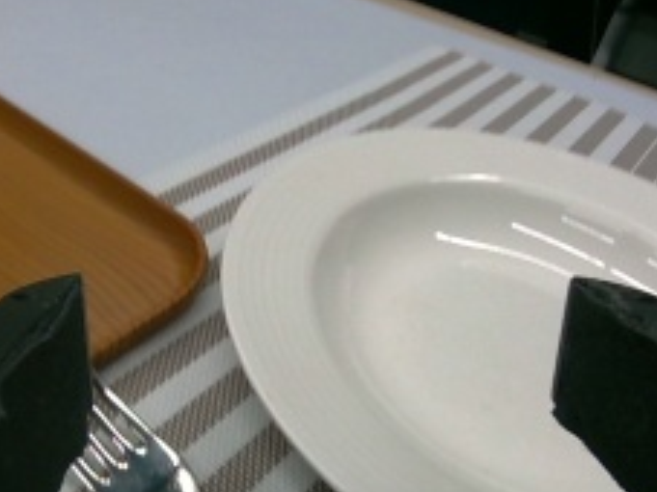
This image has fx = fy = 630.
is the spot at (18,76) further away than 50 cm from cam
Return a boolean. False
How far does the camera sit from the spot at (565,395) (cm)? ~9.7 cm
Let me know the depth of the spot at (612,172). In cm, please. ~28.5 cm
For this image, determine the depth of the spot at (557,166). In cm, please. ~28.5 cm
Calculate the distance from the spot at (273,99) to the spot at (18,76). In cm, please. ~14.2 cm
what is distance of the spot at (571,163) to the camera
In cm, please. ~28.7 cm
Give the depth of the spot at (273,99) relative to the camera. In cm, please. ~36.2 cm
